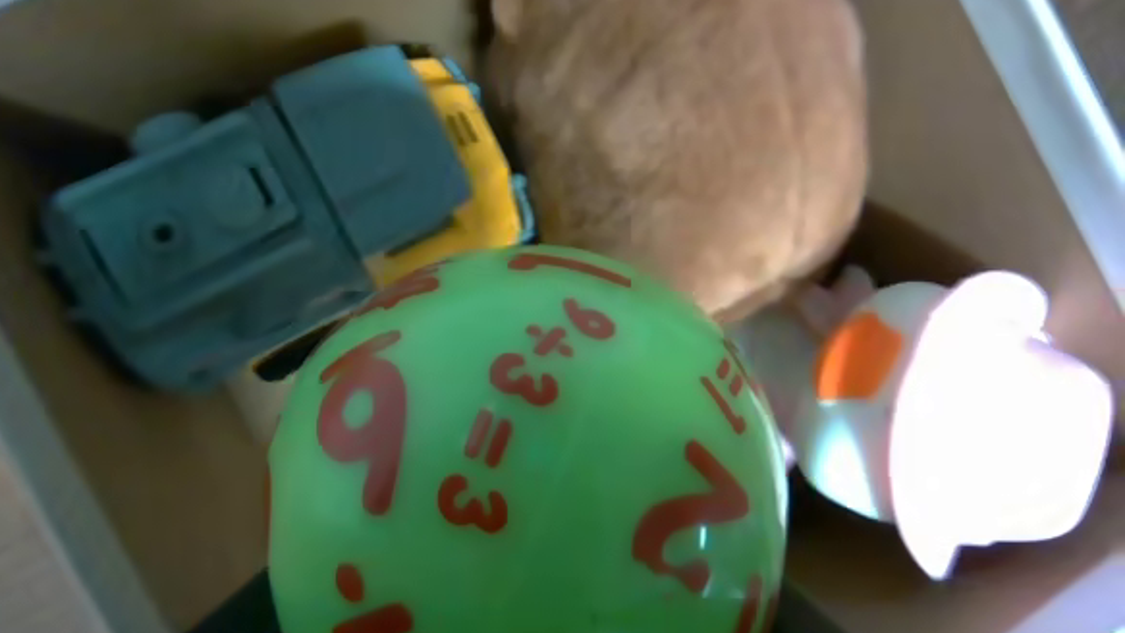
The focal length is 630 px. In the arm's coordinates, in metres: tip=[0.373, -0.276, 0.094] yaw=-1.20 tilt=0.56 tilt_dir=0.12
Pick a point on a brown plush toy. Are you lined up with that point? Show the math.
Brown plush toy: at (682, 116)
Going straight down, the gripper lands at: (505, 553)
Error right in the image: about 0.035 m
Error up in the image: about 0.077 m
Image right, in the arm's axes = (cos(yaw), sin(yaw)) = (cos(-1.20), sin(-1.20)) = (0.362, -0.932)
Image up, in the arm's axes = (-sin(yaw), cos(yaw)) = (0.932, 0.362)
Move = error right * image right + error up * image up = 0.035 * (0.362, -0.932) + 0.077 * (0.932, 0.362) = (0.084, -0.005) m
Target = tip + move = (0.373, -0.276) + (0.084, -0.005) = (0.457, -0.281) m
Distance to move = sqrt(0.084^2 + (-0.005)^2) = 0.084 m
Lined up (within 0.02 m)? 0.084 >= 0.02, so no
